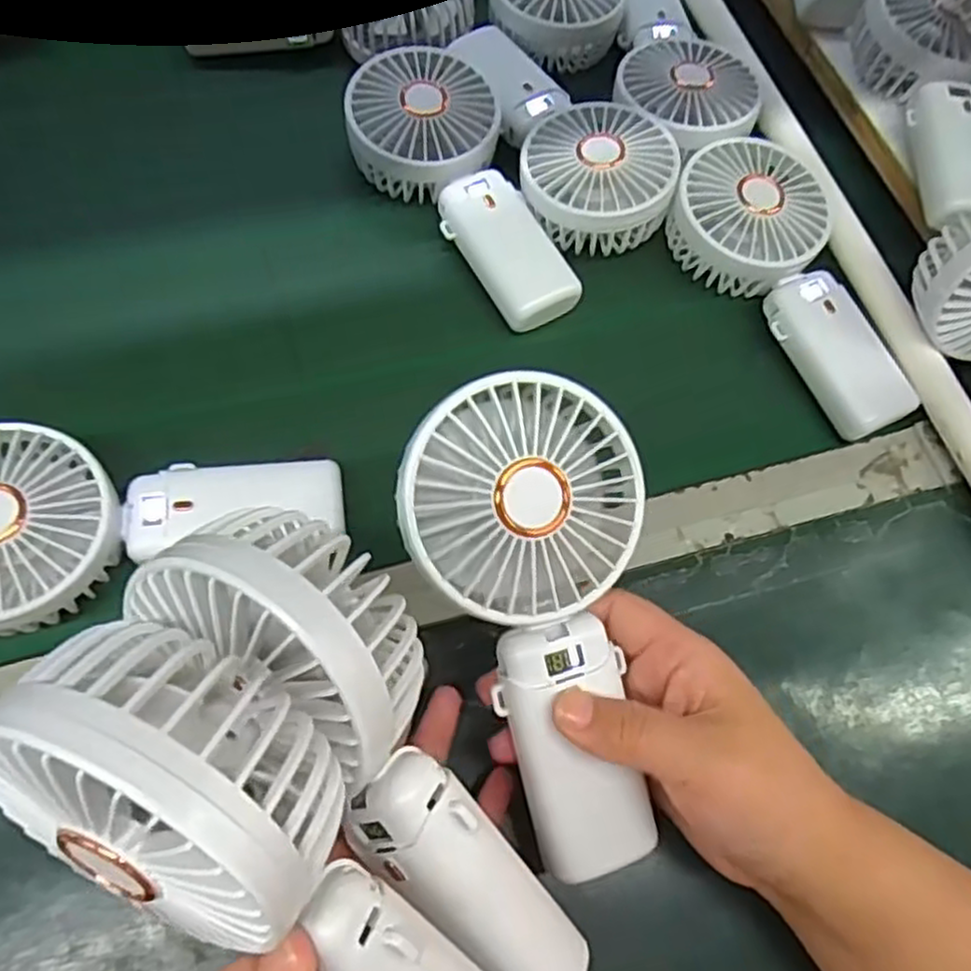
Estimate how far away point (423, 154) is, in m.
0.416
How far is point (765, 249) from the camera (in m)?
0.403
